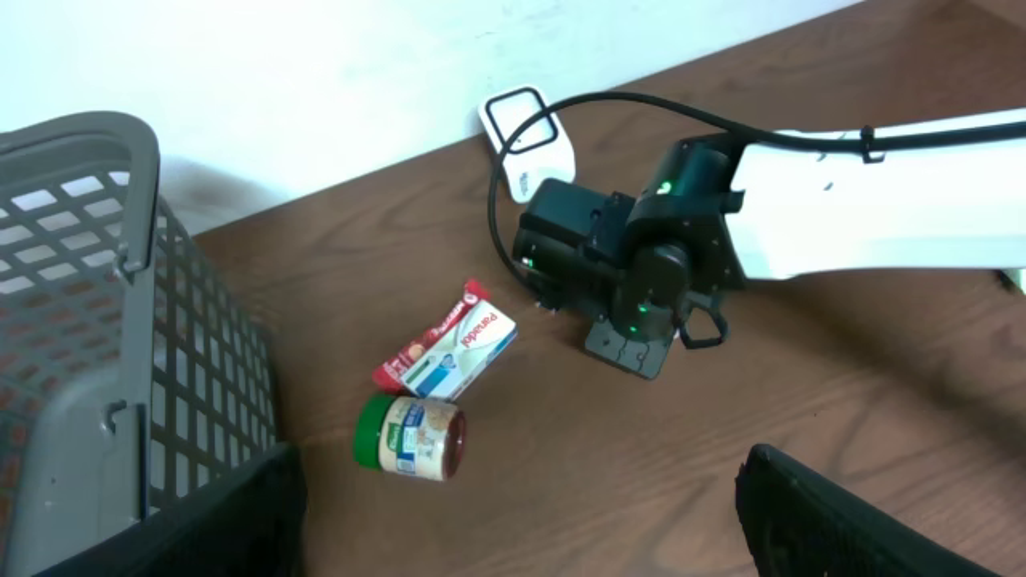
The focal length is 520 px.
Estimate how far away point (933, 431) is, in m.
0.475
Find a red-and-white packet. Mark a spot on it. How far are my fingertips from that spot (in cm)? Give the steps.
Where the fingertips would meet: at (512, 473), depth ≈ 9.5 cm
Red-and-white packet: at (387, 375), depth ≈ 53.9 cm
Forward = object depth - fingertip depth = 53.9 - 9.5 = 44.4 cm
Right of the fingertips ≈ -13.5 cm
Down from the fingertips ≈ 5.6 cm
Distance = sqrt(forward^2 + right^2 + down^2) = sqrt(44.4^2 + (-13.5)^2 + 5.6^2) = 46.7 cm
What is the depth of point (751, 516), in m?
0.091
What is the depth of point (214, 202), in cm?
66.8
